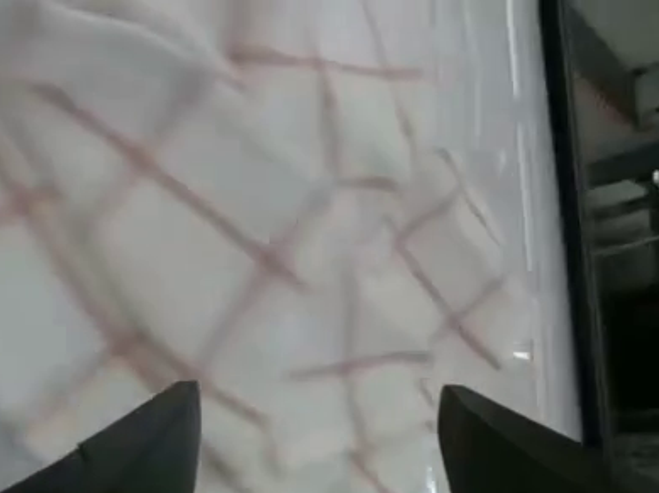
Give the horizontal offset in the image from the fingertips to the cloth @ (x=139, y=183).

With respect to the gripper tips, the lateral displacement of the cloth is 2.6 in left.

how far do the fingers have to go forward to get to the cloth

The remaining forward travel before the fingers are even with the cloth is 5.6 in.

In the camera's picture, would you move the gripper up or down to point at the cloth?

To aim directly at the cloth, the end effector must shift, in its own camera frame, up.

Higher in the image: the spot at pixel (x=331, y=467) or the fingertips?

In the image, the fingertips appear higher than the spot at pixel (x=331, y=467).

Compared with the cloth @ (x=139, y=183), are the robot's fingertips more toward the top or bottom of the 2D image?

The robot's fingertips are nearer the bottom of the 2D image than the cloth @ (x=139, y=183).

